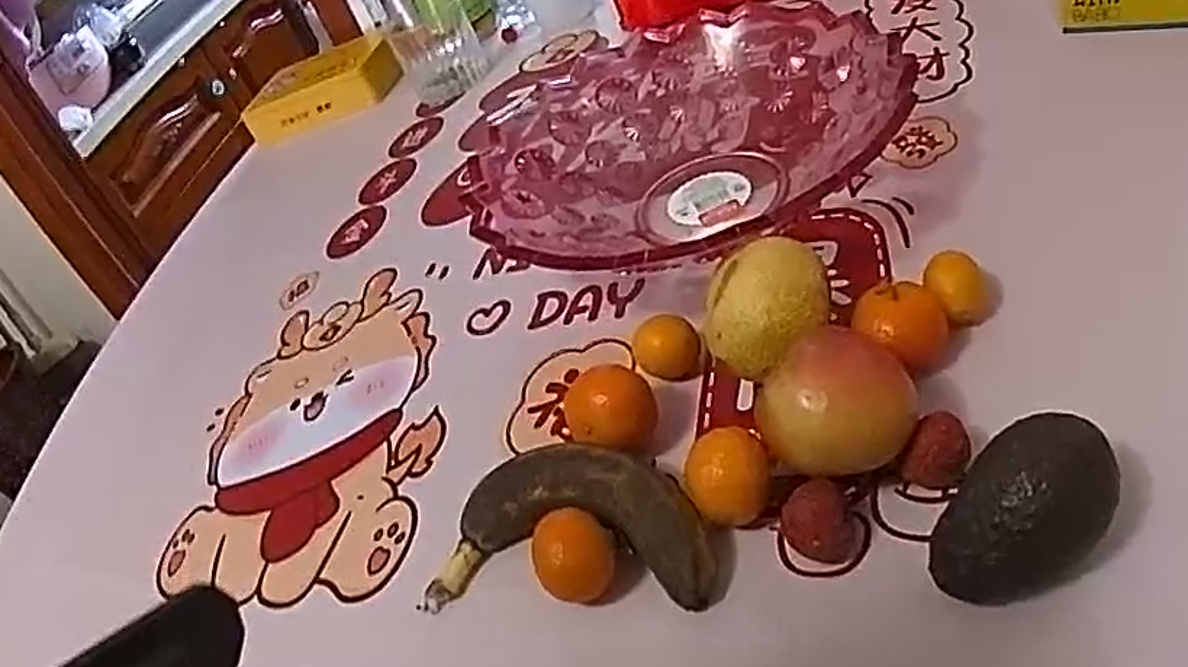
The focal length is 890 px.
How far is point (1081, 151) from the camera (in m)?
0.487
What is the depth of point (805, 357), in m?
0.352
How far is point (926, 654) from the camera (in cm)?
32.6
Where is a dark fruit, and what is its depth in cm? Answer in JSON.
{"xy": [1034, 500], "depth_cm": 30.2}
